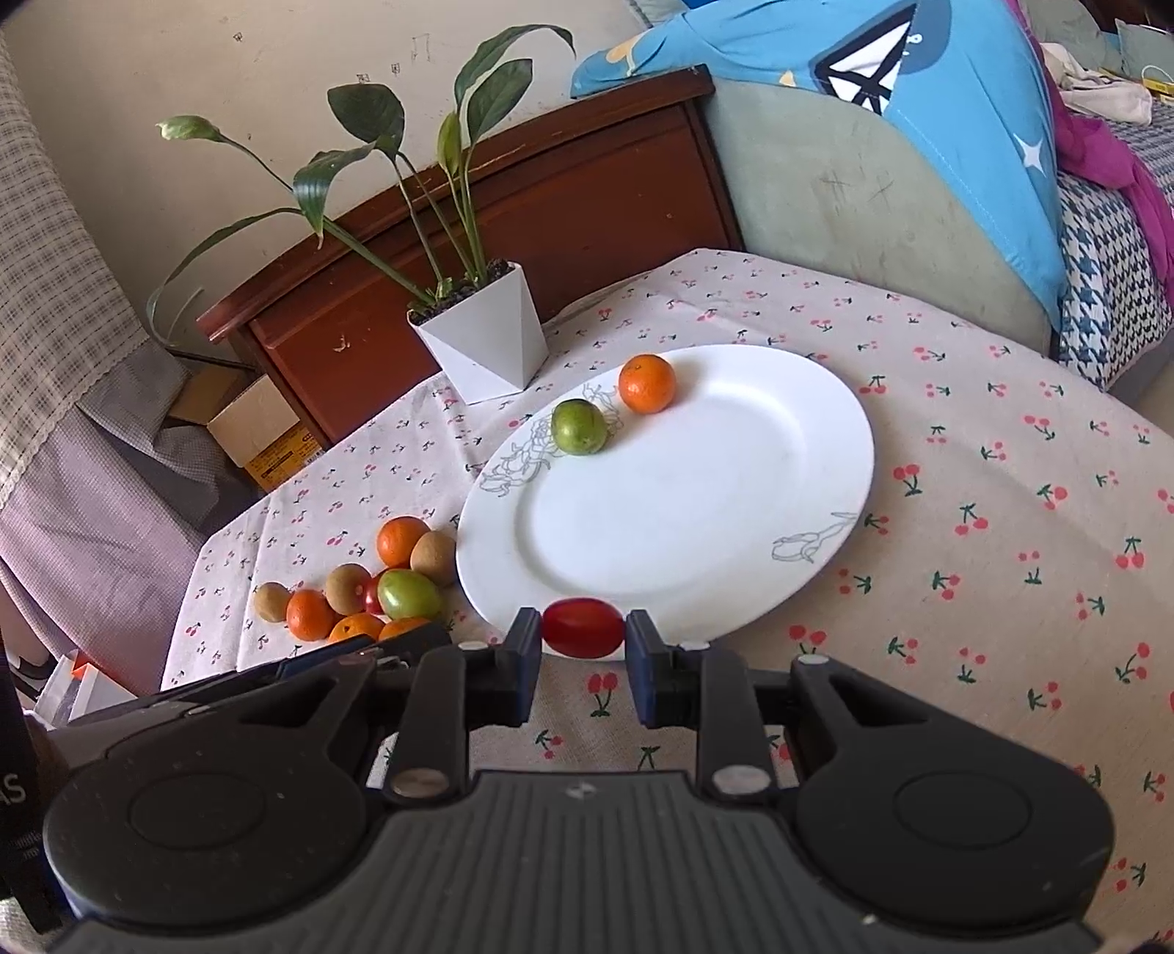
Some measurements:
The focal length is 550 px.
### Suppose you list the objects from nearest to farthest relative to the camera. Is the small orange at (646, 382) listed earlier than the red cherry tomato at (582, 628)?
no

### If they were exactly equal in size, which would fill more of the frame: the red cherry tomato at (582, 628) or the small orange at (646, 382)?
the red cherry tomato

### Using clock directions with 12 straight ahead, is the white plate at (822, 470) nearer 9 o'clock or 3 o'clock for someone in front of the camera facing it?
9 o'clock

